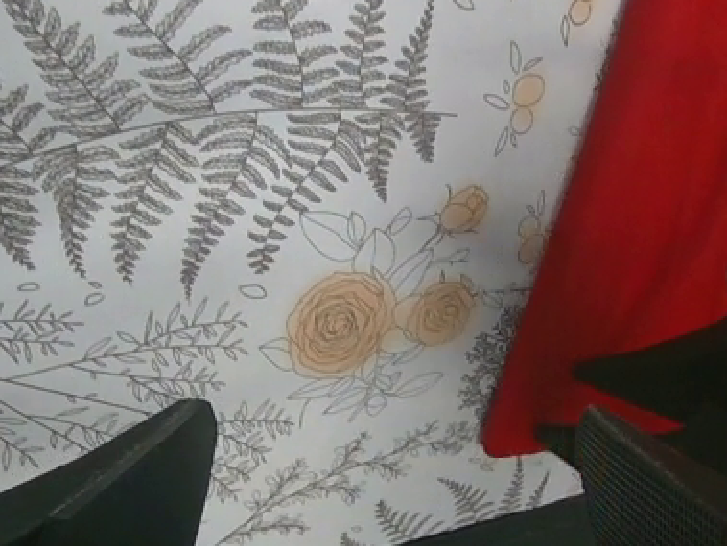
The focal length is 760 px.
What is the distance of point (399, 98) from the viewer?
0.226m

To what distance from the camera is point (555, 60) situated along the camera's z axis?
247 millimetres

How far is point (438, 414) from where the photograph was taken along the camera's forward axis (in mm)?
296

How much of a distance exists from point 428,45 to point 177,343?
115 millimetres

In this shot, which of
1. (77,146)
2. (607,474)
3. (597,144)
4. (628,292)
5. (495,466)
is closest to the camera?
(607,474)

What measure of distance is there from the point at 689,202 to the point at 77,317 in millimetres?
233

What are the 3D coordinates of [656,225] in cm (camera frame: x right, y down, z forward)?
(11.7, -1.9, 29.8)

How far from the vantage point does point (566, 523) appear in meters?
0.383

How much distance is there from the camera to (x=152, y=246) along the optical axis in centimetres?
20.9

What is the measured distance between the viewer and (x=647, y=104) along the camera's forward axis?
26.8 centimetres

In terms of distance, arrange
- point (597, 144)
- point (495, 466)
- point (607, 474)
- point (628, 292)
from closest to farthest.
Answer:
point (607, 474), point (597, 144), point (628, 292), point (495, 466)

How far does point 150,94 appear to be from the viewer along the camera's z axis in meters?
0.192

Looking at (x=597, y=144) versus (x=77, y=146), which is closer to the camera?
(x=77, y=146)

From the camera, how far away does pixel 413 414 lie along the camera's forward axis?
11.37 inches

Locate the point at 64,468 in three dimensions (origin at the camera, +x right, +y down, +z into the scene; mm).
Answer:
(-42, 28, 105)

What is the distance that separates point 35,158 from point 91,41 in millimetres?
31

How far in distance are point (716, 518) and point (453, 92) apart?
0.565ft

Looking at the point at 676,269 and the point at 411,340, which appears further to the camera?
the point at 676,269

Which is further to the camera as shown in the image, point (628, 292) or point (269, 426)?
point (628, 292)

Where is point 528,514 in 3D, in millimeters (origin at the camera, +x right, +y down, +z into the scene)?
(82, 119, 361)

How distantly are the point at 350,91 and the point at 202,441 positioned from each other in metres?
0.115

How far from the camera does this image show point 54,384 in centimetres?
21.3

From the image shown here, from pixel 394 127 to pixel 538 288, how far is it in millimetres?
95
